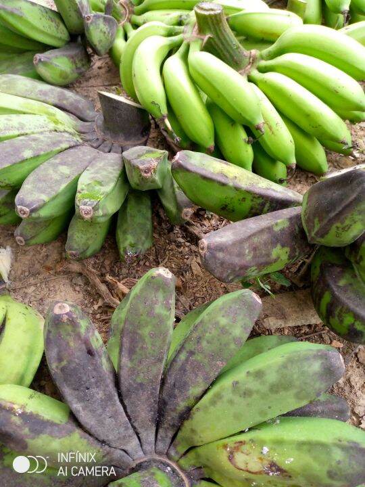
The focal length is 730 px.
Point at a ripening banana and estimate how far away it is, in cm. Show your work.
Position in the image: (188, 100)
Edge pixels: (172, 55), (209, 150)
Apparent size = √((209 - 172)² + (150 - 55)²) = 102 px
Real size ≈ 9.9 cm
Distance = focal length · real size / apparent size = 730 · 9.9 / 102 = 70.9 cm
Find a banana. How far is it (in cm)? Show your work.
Position in the image: (203, 357)
Edge pixels: (156, 450), (247, 289)
Apparent size = √((247 - 156)² + (450 - 289)²) = 185 px
Real size ≈ 13.5 cm
Distance = focal length · real size / apparent size = 730 · 13.5 / 185 = 53.3 cm
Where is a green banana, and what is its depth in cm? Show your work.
Position in the image: (259, 398)
Edge pixels: (173, 444), (336, 351)
Apparent size = √((336 - 173)² + (444 - 351)²) = 188 px
Real size ≈ 13.4 cm
Distance = focal length · real size / apparent size = 730 · 13.4 / 188 = 52.0 cm
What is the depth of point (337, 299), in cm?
60.2
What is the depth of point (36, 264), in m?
0.728
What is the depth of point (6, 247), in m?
0.733
